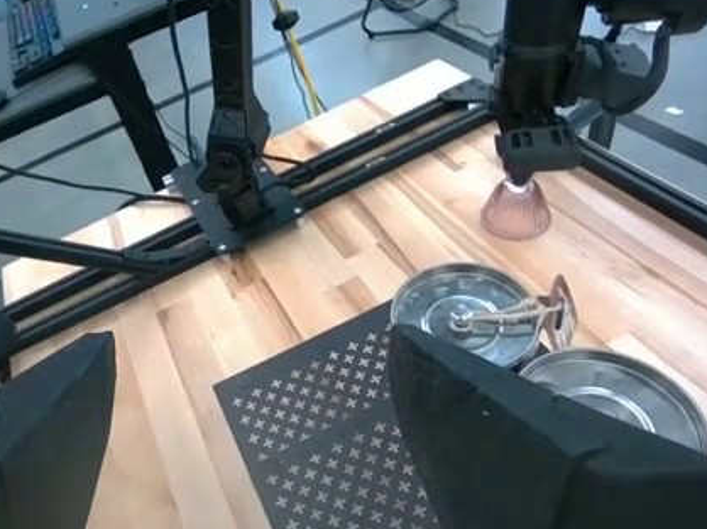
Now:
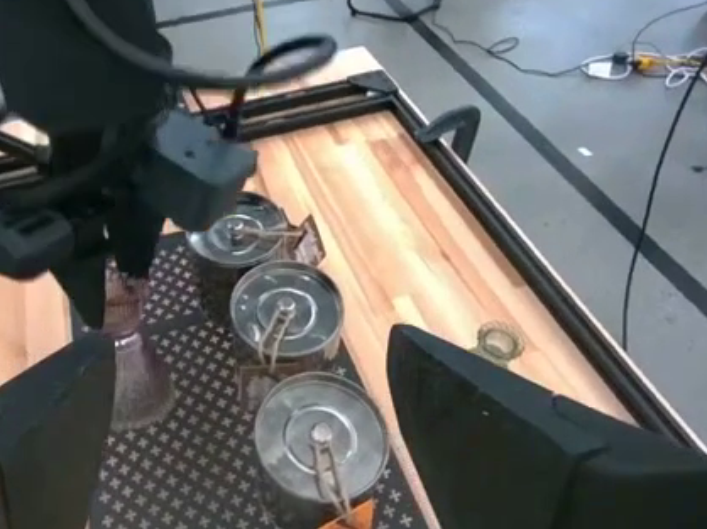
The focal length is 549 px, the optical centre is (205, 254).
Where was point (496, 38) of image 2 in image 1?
hidden
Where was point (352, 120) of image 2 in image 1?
[461, 140]
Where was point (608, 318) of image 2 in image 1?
out of view
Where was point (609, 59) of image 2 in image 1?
hidden
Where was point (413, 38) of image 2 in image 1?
[439, 44]
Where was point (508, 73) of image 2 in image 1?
hidden
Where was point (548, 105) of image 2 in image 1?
hidden
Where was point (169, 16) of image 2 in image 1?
[189, 85]
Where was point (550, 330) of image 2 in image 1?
out of view
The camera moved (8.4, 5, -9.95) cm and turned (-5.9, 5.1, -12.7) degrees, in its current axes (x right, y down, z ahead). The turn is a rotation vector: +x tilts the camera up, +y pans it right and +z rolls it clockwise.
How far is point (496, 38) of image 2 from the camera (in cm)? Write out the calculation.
In image 1: hidden, so can't triangulate
Depth ≈ 251.8 cm
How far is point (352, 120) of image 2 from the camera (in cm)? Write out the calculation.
In image 1: (461, 140)
Lens distortion: small
With the camera's turn undone = (461, 140) rotated by (5.9, -5.1, 12.7) degrees = (433, 139)
Shift in x = 433 − 352 = 81 px
Pixels from centre = 433 − 205 = 228 px
Depth = (focal length × move right − pixels from centre × move ahead) / shift = (549 × 8.4 − 228 × (-9.95)) / 81 = (4611.6 − (-2268.6)) / 81 = 6880.2 / 81 = 84.9 cm
